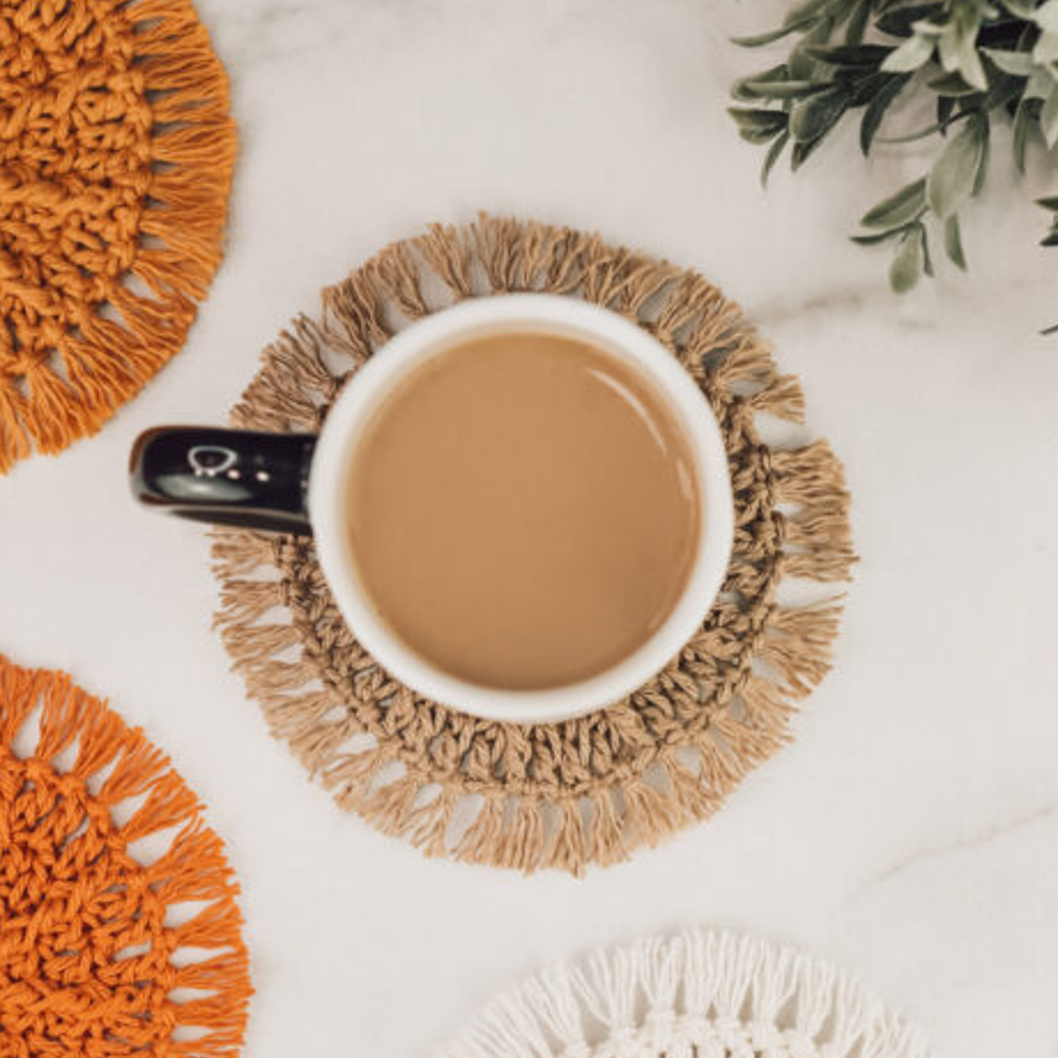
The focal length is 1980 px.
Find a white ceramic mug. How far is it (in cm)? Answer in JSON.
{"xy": [327, 458], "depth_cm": 37.7}
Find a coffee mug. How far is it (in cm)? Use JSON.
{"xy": [530, 426], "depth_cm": 39.9}
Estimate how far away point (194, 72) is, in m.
0.43
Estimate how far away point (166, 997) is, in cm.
43.6
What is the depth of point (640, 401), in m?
0.40
